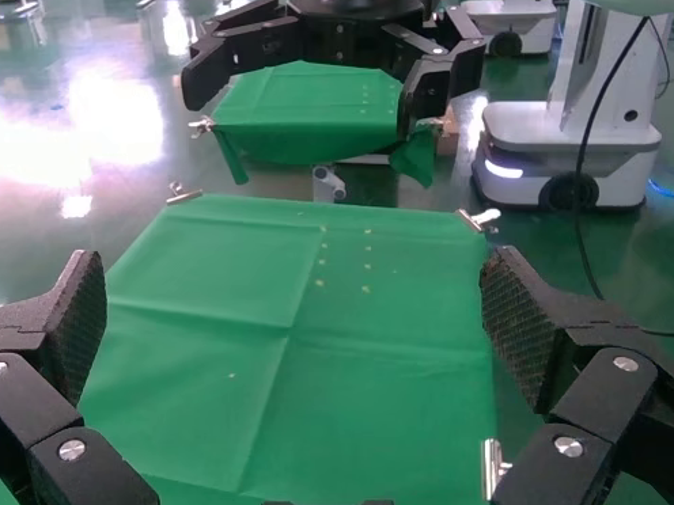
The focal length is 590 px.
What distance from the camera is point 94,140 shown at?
2933 mm

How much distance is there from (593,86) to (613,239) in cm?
55.3

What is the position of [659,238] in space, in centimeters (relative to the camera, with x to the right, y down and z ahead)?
(115.2, -5.4, 230.4)

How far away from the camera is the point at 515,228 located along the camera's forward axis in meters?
2.34

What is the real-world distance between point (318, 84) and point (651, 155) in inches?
52.24

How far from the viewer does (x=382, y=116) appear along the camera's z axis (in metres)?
1.56

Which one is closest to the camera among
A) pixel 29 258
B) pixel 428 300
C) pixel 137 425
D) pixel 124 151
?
pixel 137 425

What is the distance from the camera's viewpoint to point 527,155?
2.31 meters

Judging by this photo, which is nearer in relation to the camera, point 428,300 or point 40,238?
point 428,300

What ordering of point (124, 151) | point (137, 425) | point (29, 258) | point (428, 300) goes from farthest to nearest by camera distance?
point (124, 151), point (29, 258), point (428, 300), point (137, 425)

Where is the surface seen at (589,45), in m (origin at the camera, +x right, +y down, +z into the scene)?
(0.829, -0.692, 2.073)

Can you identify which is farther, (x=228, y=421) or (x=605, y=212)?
(x=605, y=212)

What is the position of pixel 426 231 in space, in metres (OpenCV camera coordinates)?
(0.152, -0.038, 1.072)

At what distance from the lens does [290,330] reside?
2.737 feet

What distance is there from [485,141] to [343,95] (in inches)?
36.15

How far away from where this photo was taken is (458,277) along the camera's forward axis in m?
0.96

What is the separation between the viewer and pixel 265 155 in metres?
1.54

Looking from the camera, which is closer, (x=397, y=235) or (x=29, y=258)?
(x=397, y=235)

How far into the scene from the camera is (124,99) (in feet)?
11.26

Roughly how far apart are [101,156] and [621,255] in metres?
2.27

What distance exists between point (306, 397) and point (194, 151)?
7.765 feet

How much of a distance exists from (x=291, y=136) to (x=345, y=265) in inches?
25.09

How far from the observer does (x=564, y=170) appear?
2334mm
